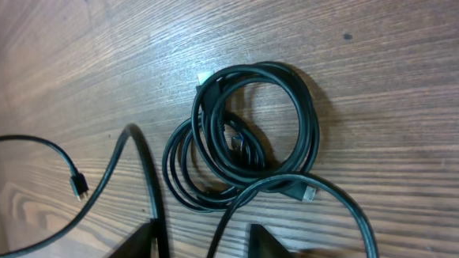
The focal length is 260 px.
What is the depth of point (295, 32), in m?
0.185
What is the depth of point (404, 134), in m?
0.157
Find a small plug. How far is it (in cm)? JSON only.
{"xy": [78, 182], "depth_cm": 26.9}
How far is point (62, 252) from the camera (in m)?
0.512
